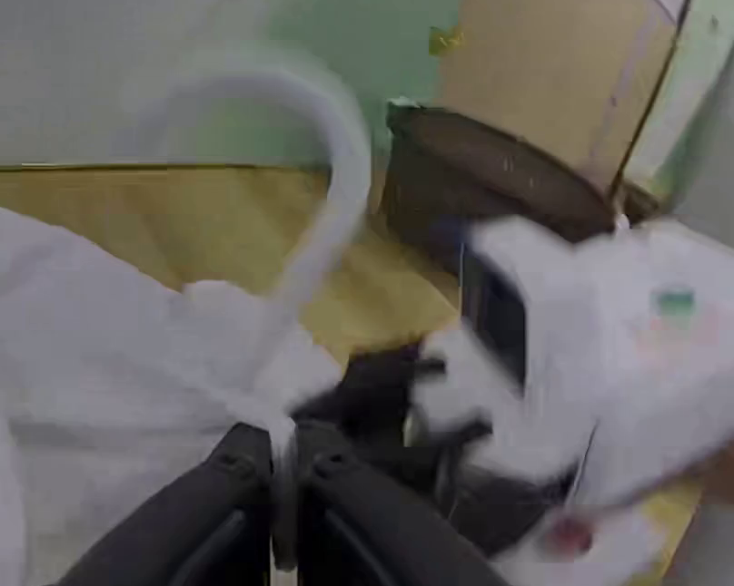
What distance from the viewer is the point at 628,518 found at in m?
0.391

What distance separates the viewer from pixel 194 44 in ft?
1.994

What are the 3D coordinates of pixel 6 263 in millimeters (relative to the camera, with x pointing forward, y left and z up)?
(351, 291, 16)

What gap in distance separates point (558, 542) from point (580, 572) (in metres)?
0.033

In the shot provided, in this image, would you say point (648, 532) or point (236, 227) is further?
point (236, 227)

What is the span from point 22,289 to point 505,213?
52.2 cm

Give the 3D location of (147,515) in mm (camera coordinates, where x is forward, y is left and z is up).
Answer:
(72, 33, -36)

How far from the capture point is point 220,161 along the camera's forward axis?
2.254 ft

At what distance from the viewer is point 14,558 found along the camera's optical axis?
210 millimetres

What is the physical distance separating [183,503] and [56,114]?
0.618 metres

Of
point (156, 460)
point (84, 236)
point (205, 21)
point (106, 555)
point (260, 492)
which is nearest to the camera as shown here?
point (106, 555)

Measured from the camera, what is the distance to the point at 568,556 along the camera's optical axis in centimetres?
34.3

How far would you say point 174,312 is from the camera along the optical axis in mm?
394

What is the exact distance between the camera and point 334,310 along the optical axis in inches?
19.46

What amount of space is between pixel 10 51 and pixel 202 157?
0.981ft

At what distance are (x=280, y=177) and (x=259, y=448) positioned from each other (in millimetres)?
630

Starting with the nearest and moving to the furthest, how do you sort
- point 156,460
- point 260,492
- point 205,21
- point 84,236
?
point 260,492 < point 156,460 < point 84,236 < point 205,21

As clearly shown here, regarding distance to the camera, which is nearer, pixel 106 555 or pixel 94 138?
pixel 106 555

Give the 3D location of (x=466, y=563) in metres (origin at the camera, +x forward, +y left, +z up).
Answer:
(0.068, -0.015, -0.039)

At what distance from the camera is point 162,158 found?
25.55 inches

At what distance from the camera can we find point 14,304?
1.067ft

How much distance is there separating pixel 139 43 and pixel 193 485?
2.081 ft
